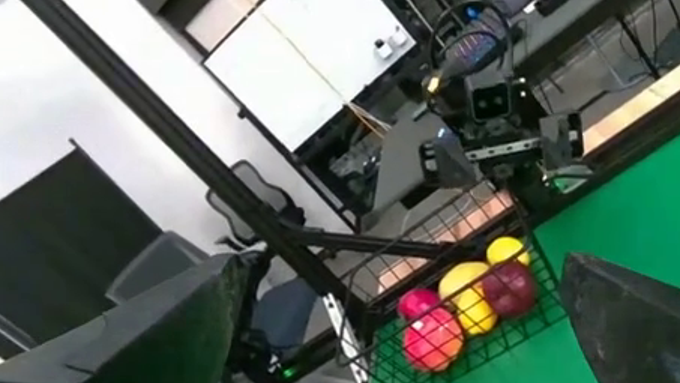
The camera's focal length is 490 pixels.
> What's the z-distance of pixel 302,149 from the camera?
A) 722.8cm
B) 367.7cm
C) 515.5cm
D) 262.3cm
B) 367.7cm
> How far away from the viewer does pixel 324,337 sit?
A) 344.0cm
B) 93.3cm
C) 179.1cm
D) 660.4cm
B) 93.3cm
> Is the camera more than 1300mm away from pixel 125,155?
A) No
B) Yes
B) Yes
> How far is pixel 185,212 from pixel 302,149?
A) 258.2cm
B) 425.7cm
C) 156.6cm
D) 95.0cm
D) 95.0cm
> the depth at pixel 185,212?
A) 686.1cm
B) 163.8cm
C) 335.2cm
C) 335.2cm
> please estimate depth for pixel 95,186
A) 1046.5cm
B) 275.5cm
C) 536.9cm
B) 275.5cm
